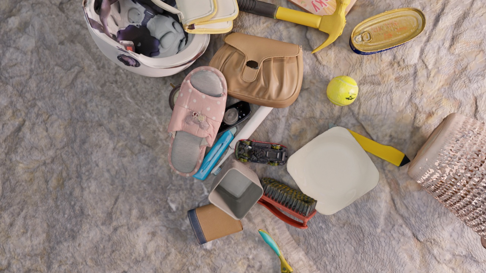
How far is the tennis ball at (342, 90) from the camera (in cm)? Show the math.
Edge pixels: (326, 90), (358, 90)
Physical size across the line of sight ≈ 6.9 cm
Apparent size = 358 - 326 = 32 px
Focal length ≈ 350 px
Distance from the camera = focal length * physical size / apparent size = 350 * 6.9 / 32 = 75.5 cm
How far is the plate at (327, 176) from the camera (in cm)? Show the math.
Edge pixels: (302, 192), (364, 149)
Physical size across the line of sight ≈ 16.8 cm
Apparent size = sqrt((364 - 302)^2 + (192 - 149)^2) = 75 px
Distance from the camera = focal length * physical size / apparent size = 350 * 16.8 / 75 = 78.4 cm
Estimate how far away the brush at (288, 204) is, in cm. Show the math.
Edge pixels: (260, 182), (316, 212)
Physical size across the line of sight ≈ 14.2 cm
Apparent size = sqrt((316 - 260)^2 + (212 - 182)^2) = 64 px
Distance from the camera = focal length * physical size / apparent size = 350 * 14.2 / 64 = 77.7 cm
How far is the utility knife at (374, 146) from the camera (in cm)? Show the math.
Edge pixels: (346, 129), (409, 159)
Physical size across the line of sight ≈ 15.4 cm
Apparent size = sqrt((409 - 346)^2 + (159 - 129)^2) = 70 px
Distance from the camera = focal length * physical size / apparent size = 350 * 15.4 / 70 = 77.0 cm
